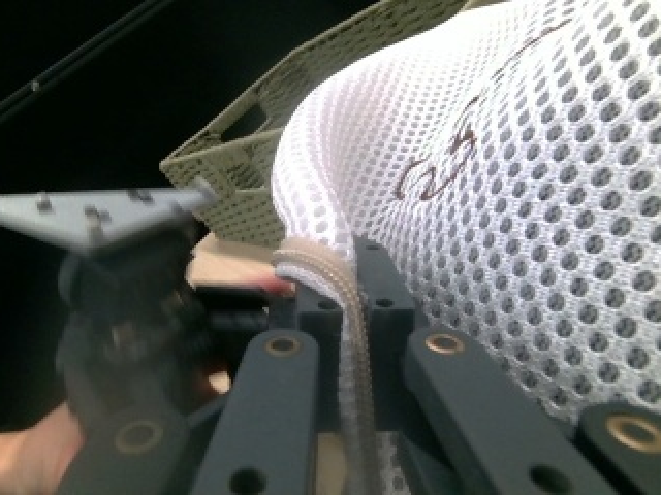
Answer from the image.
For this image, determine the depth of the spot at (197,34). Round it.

117 cm

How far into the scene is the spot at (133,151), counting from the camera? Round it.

118 cm

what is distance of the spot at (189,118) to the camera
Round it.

123 cm

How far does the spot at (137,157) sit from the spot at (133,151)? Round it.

2 cm

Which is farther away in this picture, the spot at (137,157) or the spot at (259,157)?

The spot at (137,157)

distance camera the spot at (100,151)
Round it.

114 cm

